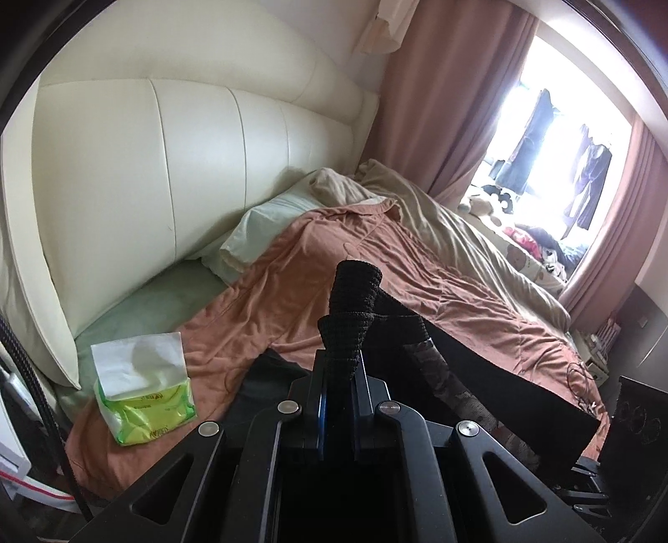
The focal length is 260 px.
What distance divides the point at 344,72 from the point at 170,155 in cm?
96.5

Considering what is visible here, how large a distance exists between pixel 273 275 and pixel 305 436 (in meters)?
0.409

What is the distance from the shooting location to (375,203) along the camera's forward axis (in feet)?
2.578

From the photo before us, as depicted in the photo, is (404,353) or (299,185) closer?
(404,353)

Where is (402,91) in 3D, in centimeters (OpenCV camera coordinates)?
(37.7, -109.7, 106.9)

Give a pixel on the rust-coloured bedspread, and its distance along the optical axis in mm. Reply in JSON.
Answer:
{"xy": [414, 284], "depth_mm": 739}

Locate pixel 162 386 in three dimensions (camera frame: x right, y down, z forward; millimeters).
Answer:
(-192, 108, 224)

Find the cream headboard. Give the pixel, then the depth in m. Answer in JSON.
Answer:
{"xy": [188, 167], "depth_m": 0.334}

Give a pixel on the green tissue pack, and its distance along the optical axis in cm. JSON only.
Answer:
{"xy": [142, 401], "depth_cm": 20.4}

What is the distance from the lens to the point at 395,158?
1.277 meters

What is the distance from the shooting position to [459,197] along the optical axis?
1300 mm

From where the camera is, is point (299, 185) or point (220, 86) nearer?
point (220, 86)

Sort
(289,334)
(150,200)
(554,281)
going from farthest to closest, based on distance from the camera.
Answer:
(554,281) → (289,334) → (150,200)

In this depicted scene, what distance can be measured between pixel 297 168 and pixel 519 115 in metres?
1.720

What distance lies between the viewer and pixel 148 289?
14.83 inches

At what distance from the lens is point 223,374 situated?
328 mm

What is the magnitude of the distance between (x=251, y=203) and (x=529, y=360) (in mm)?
970

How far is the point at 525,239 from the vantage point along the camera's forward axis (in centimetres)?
142.5

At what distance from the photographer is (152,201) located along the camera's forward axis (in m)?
0.294

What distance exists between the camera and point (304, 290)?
0.474 m
